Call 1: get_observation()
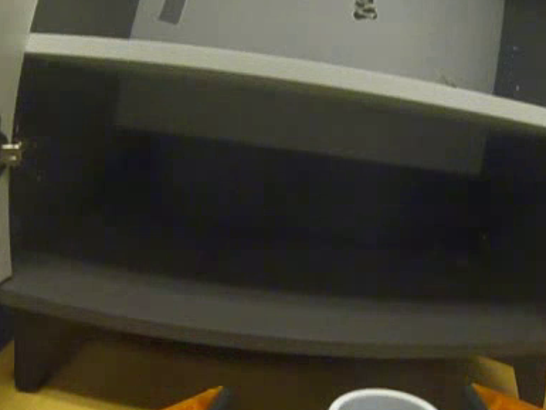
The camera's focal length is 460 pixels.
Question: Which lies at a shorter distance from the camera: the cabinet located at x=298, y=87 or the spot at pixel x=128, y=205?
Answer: the cabinet located at x=298, y=87

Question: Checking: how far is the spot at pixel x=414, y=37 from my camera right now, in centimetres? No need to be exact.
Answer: 53cm

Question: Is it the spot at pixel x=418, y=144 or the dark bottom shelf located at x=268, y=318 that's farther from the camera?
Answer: the spot at pixel x=418, y=144

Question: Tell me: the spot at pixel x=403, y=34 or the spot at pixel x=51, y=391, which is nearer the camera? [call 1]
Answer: the spot at pixel x=51, y=391

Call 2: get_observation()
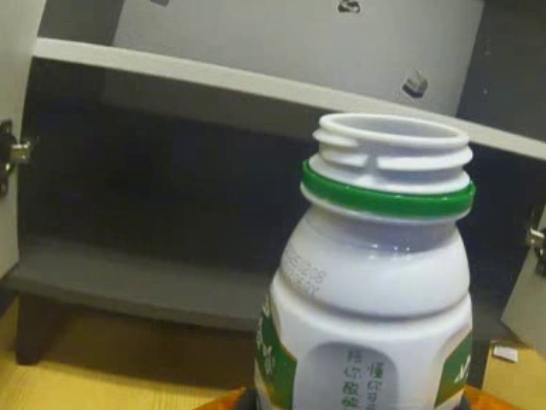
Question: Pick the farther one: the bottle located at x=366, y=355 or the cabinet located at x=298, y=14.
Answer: the cabinet

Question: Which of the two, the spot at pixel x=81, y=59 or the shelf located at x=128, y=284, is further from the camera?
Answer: the shelf located at x=128, y=284

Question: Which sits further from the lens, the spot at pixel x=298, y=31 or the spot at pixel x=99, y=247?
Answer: the spot at pixel x=298, y=31

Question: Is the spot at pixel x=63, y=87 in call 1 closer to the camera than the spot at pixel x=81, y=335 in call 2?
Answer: yes

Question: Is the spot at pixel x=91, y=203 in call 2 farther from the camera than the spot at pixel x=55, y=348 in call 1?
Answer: yes

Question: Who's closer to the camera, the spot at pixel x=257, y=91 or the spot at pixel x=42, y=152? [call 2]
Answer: the spot at pixel x=257, y=91

